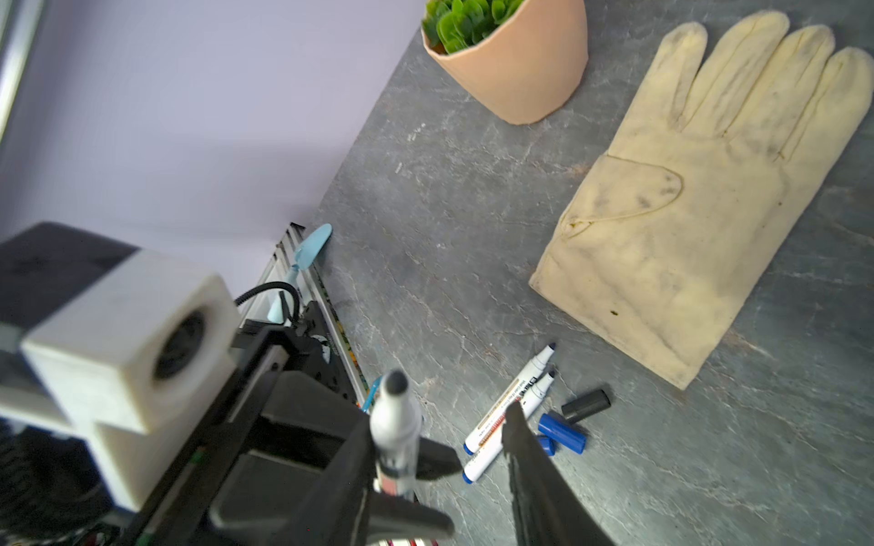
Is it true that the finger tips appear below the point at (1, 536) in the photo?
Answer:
no
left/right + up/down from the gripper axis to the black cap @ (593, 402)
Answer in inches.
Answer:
right by 4.5 inches, down by 4.1 inches
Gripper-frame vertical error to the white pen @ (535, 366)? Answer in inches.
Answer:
down by 4.1 inches
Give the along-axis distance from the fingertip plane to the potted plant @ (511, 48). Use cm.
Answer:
22.3 centimeters
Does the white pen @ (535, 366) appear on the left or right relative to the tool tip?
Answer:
right
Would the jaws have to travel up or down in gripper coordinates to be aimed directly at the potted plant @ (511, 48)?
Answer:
up
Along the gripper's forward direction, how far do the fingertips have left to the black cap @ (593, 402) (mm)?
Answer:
98 millimeters
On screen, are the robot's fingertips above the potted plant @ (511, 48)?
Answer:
no
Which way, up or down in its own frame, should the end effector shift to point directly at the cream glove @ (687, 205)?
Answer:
up
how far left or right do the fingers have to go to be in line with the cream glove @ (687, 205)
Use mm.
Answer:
right by 185 millimeters
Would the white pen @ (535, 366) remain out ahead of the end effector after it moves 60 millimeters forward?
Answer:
yes
